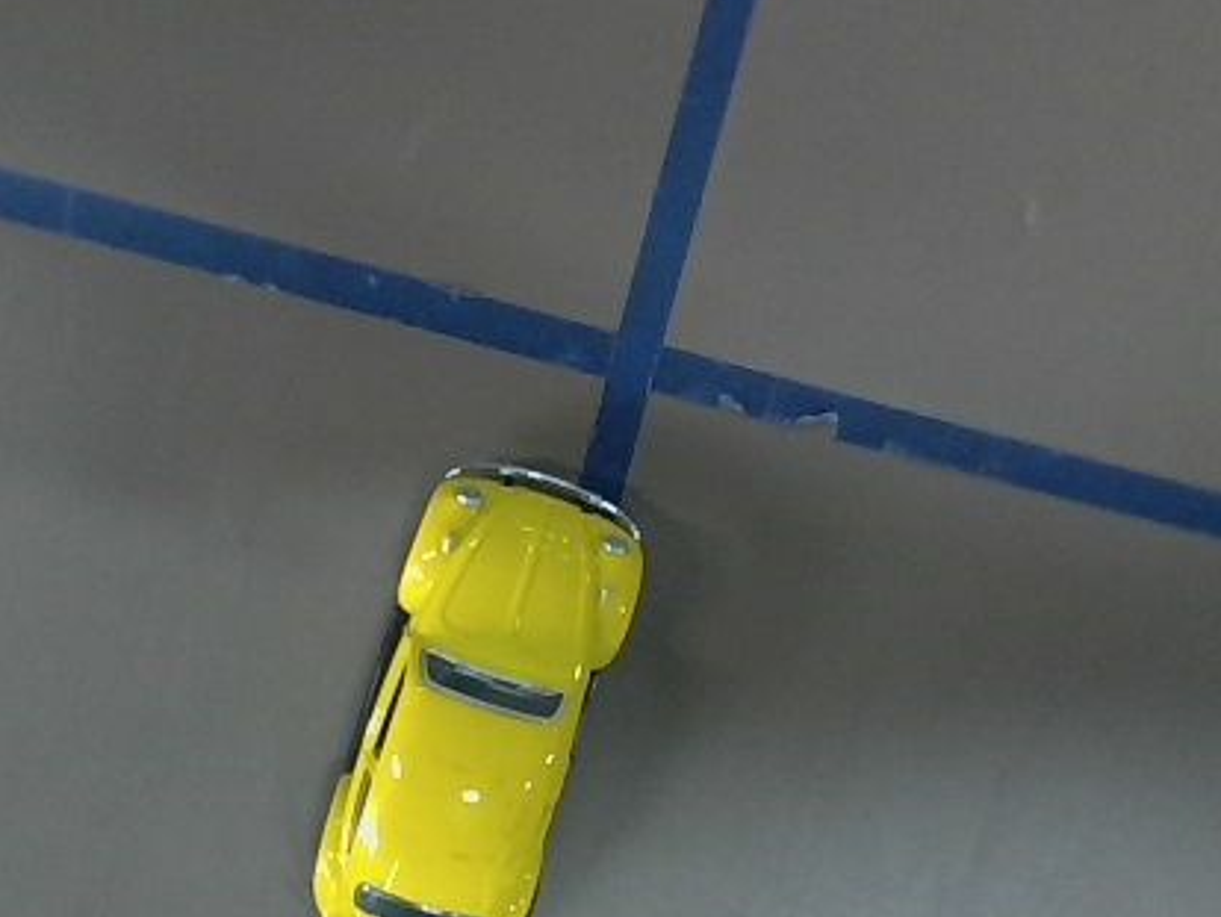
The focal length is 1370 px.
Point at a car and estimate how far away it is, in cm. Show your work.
Pixel: (520, 582)
Edge pixels: (372, 693), (571, 760)
Size in the image = sqrt((571 - 372)**2 + (760 - 693)**2) = 210 px
Physical size ~ 4.0 cm
Depth = focal length * physical size / size in the image = 1370 * 4.0 / 210 = 26.1 cm
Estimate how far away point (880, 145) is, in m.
0.26
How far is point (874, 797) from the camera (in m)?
0.28
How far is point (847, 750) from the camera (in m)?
0.28
